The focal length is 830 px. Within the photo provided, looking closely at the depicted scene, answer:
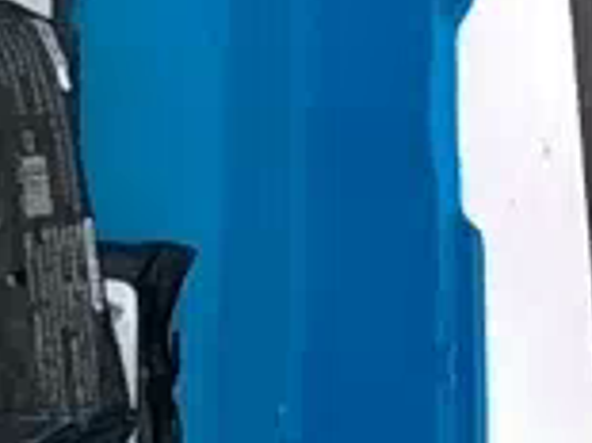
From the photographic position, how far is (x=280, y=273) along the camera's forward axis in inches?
12.62

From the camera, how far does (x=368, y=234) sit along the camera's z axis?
306mm

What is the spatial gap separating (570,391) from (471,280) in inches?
6.99

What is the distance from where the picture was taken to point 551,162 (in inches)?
17.50

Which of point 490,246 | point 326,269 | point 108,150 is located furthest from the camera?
point 490,246

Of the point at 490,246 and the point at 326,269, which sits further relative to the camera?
the point at 490,246

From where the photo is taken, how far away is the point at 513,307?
1.333 feet

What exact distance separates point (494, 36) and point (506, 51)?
1.1 centimetres

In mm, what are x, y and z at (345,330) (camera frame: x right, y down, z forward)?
(19, 40, 305)

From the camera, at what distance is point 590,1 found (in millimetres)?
1910

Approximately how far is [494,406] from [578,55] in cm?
163.3

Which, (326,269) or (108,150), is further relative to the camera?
(326,269)

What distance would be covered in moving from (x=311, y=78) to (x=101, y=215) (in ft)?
0.35

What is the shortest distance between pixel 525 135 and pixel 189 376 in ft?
0.77

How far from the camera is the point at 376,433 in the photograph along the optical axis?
286 mm

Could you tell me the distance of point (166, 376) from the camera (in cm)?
26.9

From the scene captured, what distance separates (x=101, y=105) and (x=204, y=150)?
42 mm

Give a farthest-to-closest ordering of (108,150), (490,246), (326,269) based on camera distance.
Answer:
(490,246)
(326,269)
(108,150)

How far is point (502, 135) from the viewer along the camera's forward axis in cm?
42.2

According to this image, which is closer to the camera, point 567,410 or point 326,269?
point 326,269

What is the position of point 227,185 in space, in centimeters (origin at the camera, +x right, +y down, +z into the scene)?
(-2.5, -1.4, 31.4)

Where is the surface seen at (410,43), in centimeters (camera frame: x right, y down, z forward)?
(4.3, -6.7, 30.7)

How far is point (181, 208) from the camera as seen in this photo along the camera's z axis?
0.990 ft
